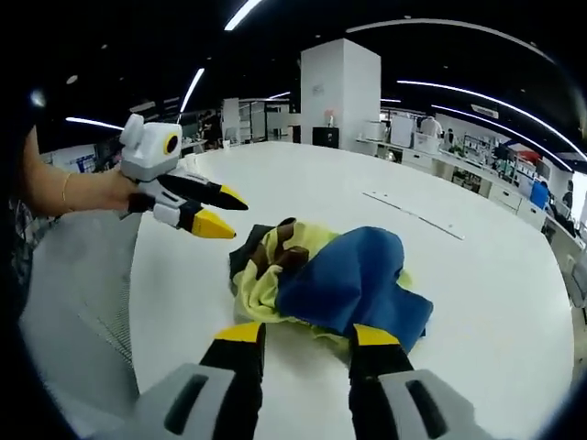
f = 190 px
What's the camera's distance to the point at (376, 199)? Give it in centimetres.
47.8 cm
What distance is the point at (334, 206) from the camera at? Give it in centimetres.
43.1 cm
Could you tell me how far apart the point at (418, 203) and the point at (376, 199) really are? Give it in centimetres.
13.0 cm
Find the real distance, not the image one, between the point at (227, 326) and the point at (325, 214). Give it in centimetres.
28.9 cm
